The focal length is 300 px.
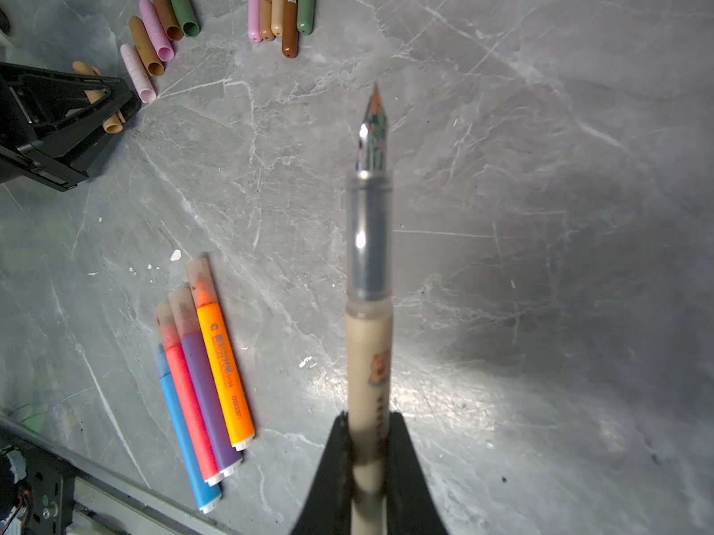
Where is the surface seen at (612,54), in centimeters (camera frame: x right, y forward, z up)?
(11.9, 13.3, 9.4)

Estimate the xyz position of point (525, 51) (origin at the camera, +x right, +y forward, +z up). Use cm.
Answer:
(8.6, 14.8, 10.4)

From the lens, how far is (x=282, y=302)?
21.1 cm

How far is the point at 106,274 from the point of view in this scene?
301 mm

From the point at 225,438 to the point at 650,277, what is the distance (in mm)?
264

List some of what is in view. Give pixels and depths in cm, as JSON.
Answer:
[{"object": "beige pen", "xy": [369, 361], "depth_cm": 7.2}, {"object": "uncapped pens", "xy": [278, 20], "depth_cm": 20.3}]

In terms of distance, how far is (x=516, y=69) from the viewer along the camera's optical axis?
0.149 m

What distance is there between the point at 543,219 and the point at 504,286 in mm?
36

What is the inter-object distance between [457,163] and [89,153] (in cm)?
31.9

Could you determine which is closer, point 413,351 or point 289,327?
point 413,351

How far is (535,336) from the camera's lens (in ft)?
0.481

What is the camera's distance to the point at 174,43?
262 mm

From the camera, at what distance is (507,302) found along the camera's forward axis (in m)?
0.152

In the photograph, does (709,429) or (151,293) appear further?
(151,293)

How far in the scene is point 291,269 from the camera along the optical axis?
0.683ft

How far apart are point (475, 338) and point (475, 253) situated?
42mm

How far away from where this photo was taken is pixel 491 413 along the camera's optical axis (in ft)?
0.509

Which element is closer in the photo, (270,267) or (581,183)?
(581,183)
